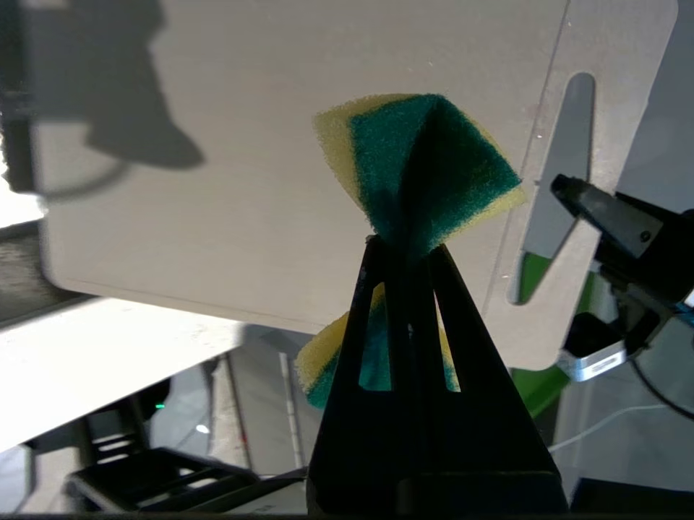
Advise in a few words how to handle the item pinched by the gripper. Squeeze gently and keep a steady grip.
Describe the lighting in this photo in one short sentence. The lighting is uneven, with dark shadows and some overexposed bright areas.
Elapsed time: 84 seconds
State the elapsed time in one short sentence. The elapsed time is 84 seconds.
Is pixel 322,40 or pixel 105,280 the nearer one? pixel 322,40
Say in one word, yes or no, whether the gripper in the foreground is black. Yes
